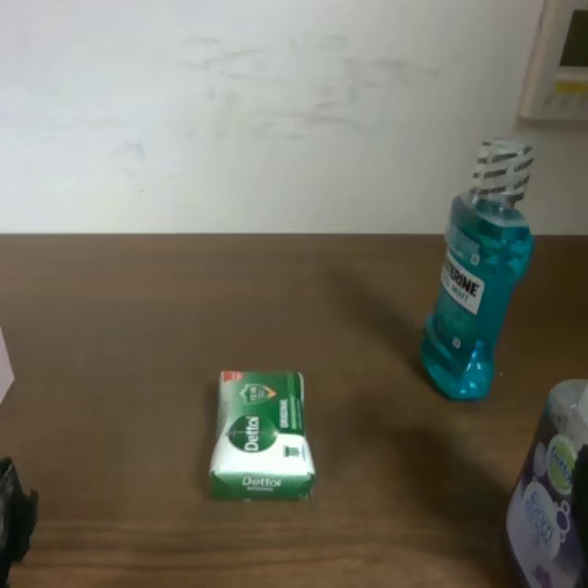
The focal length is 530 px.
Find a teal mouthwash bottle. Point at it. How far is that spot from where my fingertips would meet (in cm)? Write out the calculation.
Where the fingertips would meet: at (275, 486), depth ~ 9.5 cm
Teal mouthwash bottle: at (489, 239), depth ~ 32.9 cm
Ahead = object depth - fingertip depth = 32.9 - 9.5 = 23.4 cm
Right of the fingertips ~ 13.2 cm
Down from the fingertips ~ -6.8 cm
Straight-line distance = sqrt(ahead**2 + right**2 + down**2) = sqrt(23.4**2 + 13.2**2 + (-6.8)**2) = 27.7 cm
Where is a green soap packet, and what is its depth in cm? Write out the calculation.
Location: (260, 456)
Edge pixels: (218, 435), (304, 435)
Size in pixels = 304 - 218 = 86 px
Physical size ~ 4.9 cm
Depth = focal length * physical size / size in pixels = 530 * 4.9 / 86 = 30.2 cm
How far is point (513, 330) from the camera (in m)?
0.468
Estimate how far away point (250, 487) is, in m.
0.289
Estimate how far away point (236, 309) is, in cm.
47.8
